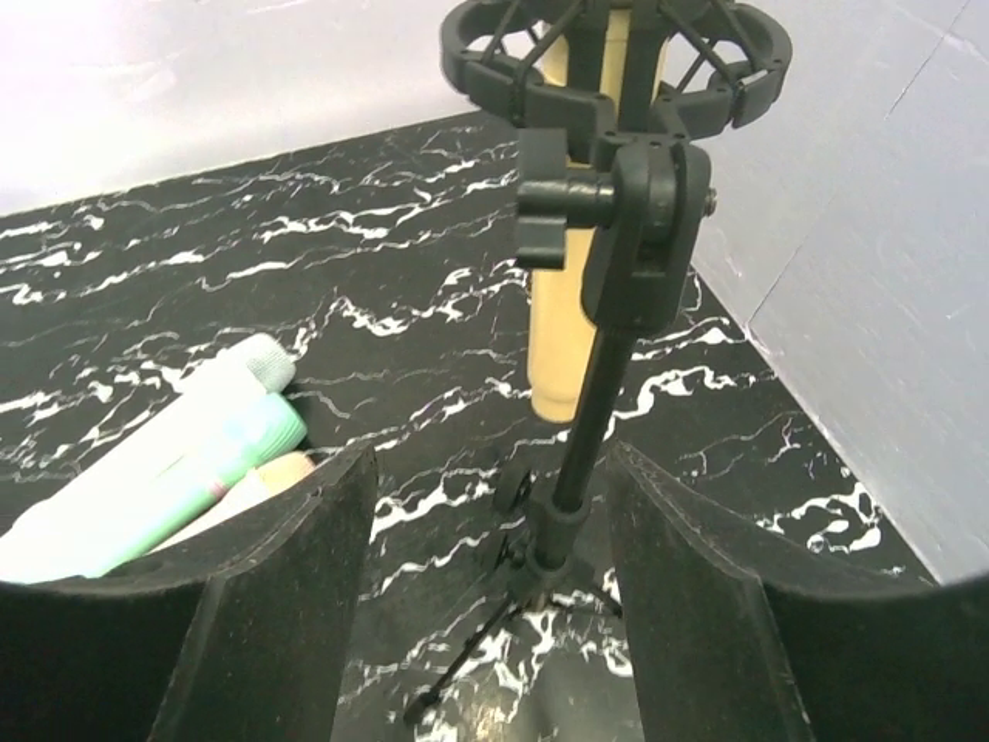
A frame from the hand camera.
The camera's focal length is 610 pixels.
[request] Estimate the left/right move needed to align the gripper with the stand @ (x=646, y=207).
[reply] Right 0.029m.
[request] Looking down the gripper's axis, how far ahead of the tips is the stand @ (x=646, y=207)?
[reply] 0.014m.
